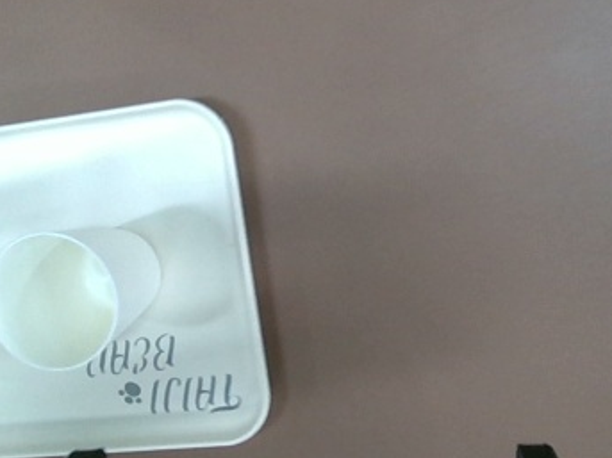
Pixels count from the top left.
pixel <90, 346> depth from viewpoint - 0.405 m
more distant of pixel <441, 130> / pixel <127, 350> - pixel <127, 350>
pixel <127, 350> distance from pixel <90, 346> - 0.062 m
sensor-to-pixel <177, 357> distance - 0.459 m
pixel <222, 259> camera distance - 0.441 m
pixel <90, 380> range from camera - 0.474 m
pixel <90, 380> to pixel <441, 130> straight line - 0.283 m
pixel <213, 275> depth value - 0.444 m
